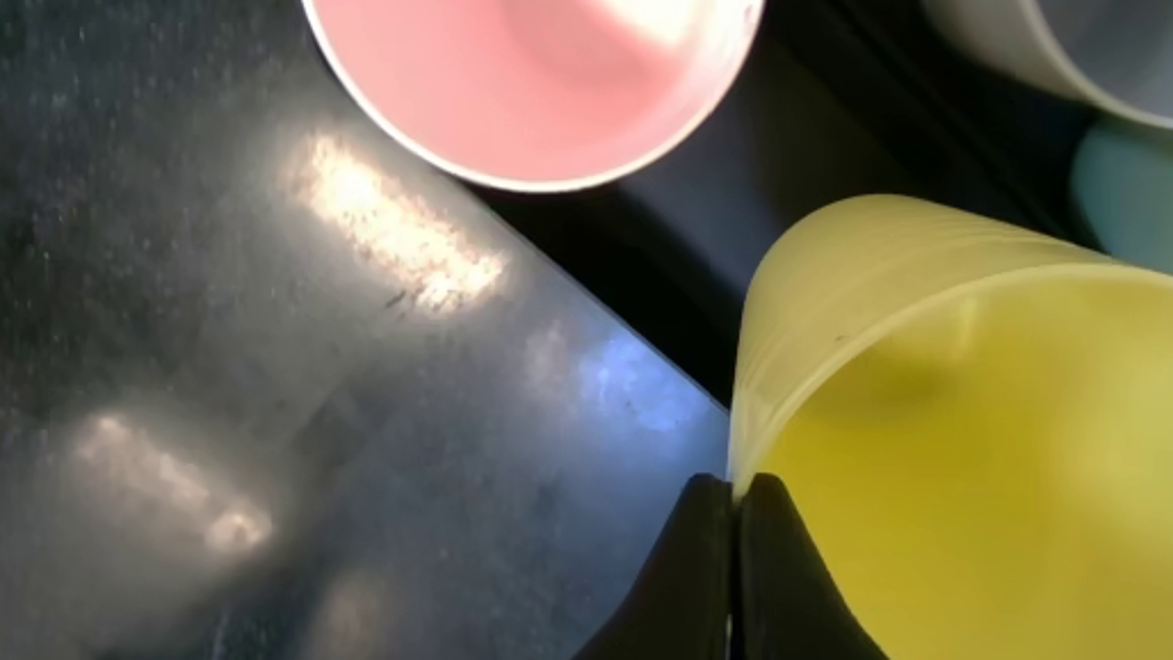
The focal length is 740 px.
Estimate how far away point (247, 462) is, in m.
0.235
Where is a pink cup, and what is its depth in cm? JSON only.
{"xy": [535, 10], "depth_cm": 19.4}
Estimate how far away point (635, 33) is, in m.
0.200
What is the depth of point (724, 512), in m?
0.086
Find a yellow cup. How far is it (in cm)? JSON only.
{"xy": [1032, 421], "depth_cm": 15.0}
